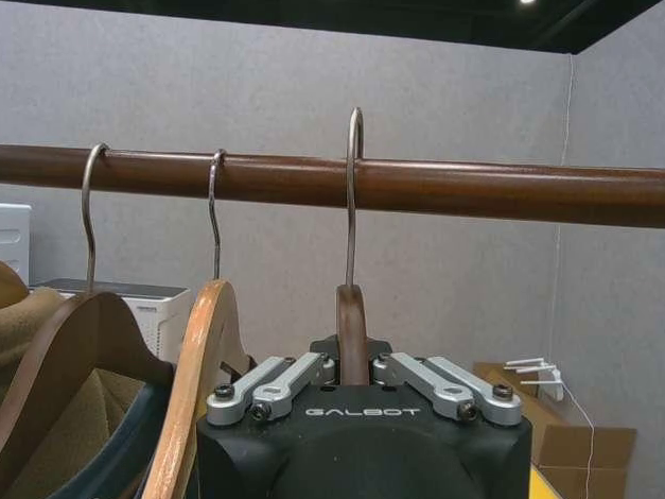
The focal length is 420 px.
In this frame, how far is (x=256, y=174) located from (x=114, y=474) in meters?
0.235

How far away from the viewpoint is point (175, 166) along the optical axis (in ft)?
0.719

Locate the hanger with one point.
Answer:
[353,315]

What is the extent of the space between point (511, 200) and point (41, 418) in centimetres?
24.6

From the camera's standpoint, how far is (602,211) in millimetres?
174

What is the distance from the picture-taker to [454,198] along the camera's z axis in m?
0.187

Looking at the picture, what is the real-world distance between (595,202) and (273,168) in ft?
0.475

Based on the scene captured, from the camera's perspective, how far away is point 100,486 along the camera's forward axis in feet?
0.881

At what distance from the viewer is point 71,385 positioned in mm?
222

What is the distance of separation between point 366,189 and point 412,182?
21 mm

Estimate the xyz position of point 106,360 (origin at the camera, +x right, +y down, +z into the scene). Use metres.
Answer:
(-0.142, 0.070, 0.256)

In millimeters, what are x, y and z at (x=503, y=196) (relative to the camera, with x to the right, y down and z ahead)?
(75, -23, 182)

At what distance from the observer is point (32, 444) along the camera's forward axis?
19.4 centimetres

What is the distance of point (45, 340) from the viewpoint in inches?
8.08

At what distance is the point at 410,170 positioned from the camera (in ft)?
0.626
